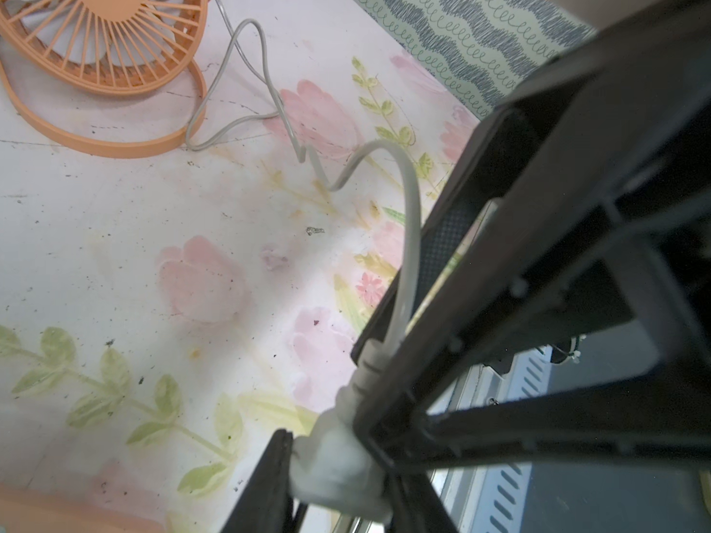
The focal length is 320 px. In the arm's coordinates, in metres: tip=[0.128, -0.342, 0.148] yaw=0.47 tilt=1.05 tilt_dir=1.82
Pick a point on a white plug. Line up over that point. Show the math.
White plug: pixel (334, 469)
Where the gripper would land: (336, 446)
Gap right in the image ≈ -0.007 m
Gap up in the image ≈ -0.005 m
Image right, in the arm's axes = (cos(yaw), sin(yaw)) = (cos(0.47), sin(0.47)) = (0.892, 0.453)
Image up, in the arm's axes = (-sin(yaw), cos(yaw)) = (-0.453, 0.892)
Move = gap right * image right + gap up * image up = -0.007 * (0.892, 0.453) + (-0.005) * (-0.453, 0.892) = (-0.004, -0.008) m
New position = tip + move = (0.128, -0.342) + (-0.004, -0.008) = (0.124, -0.350) m
Length of the move = sqrt((-0.004)^2 + (-0.008)^2) = 0.009 m
Lined up already (within 0.02 m)? 0.009 < 0.02, so yes
